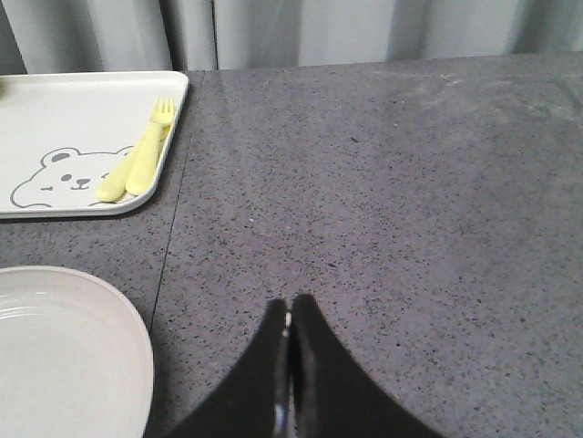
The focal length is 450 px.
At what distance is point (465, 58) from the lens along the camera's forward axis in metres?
0.616

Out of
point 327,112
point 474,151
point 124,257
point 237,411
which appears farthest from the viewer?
point 327,112

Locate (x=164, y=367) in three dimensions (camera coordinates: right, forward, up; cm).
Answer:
(-7.5, 27.3, -9.6)

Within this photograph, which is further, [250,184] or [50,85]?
[50,85]

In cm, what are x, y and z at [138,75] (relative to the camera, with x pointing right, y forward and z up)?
(-18.8, 56.6, 16.7)

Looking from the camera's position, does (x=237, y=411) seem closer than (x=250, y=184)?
Yes

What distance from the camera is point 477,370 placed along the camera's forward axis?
0.874 feet

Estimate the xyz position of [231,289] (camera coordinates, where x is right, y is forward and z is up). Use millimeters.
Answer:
(-40, 316, -57)

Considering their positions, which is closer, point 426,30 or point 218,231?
point 218,231

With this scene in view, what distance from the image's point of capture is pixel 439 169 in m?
0.422

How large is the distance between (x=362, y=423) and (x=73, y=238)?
0.347 metres

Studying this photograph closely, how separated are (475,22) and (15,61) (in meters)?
0.612

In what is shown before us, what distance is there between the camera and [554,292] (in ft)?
1.017

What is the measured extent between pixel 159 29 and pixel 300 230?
373 mm

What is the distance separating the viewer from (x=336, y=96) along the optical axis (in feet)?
1.769

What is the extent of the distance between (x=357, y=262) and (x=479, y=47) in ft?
1.473

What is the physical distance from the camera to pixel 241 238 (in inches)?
13.93

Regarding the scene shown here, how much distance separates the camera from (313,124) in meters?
0.489

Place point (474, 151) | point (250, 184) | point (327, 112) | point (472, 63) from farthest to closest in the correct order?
1. point (472, 63)
2. point (327, 112)
3. point (474, 151)
4. point (250, 184)

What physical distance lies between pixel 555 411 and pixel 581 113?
375 millimetres

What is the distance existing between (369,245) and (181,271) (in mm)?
143

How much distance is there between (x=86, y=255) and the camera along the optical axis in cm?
34.5

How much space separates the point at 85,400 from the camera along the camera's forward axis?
257mm
